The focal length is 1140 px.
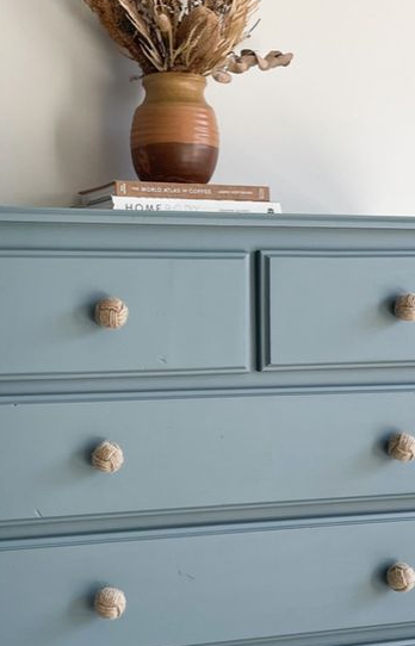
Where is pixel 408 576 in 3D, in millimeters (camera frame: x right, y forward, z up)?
(298, 1681, -376)

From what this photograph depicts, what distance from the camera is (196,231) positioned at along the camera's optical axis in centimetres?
158

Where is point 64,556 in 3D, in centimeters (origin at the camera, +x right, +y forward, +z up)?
(-19, 152, -31)

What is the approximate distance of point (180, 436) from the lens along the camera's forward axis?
157 cm

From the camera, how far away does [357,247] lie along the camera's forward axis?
5.48 ft

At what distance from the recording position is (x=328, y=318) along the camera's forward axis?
1657 millimetres

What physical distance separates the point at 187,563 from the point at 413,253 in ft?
1.86

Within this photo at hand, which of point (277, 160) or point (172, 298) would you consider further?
point (277, 160)

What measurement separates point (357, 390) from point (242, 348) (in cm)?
20

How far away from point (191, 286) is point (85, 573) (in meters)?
0.42

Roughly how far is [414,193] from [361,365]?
0.67 m

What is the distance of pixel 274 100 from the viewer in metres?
2.13

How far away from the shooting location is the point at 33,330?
1490 millimetres

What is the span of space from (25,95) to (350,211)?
65cm

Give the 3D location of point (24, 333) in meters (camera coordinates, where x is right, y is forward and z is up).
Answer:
(-0.24, 1.48, -0.01)

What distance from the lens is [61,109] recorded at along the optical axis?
198cm

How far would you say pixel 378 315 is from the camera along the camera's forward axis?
1.69 m

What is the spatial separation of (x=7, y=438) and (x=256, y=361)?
0.37 meters

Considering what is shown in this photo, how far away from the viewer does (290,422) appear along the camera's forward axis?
1641 millimetres

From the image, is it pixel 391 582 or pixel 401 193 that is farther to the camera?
pixel 401 193
